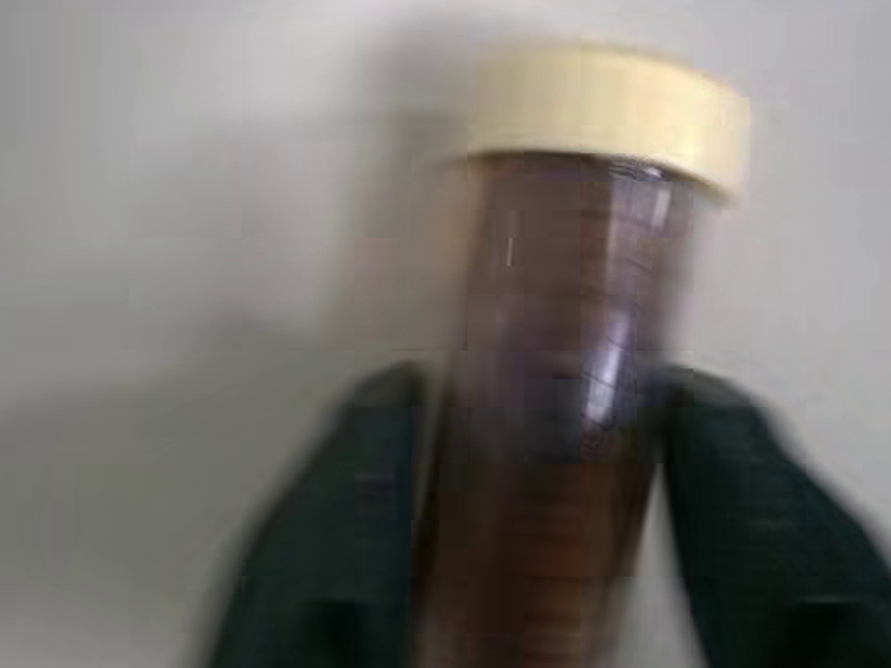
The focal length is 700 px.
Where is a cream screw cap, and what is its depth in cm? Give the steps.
Pixel: (551, 97)
Edge pixels: (603, 154), (621, 50)
Apparent span = sqrt((621 - 603)**2 + (154 - 50)**2) = 106 px
Physical span ~ 1.1 cm
Distance from the camera = focal length * physical span / apparent span = 700 * 1.1 / 106 = 7.3 cm
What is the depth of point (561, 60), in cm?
7.7
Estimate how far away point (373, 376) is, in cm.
10.3
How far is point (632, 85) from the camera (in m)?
0.076
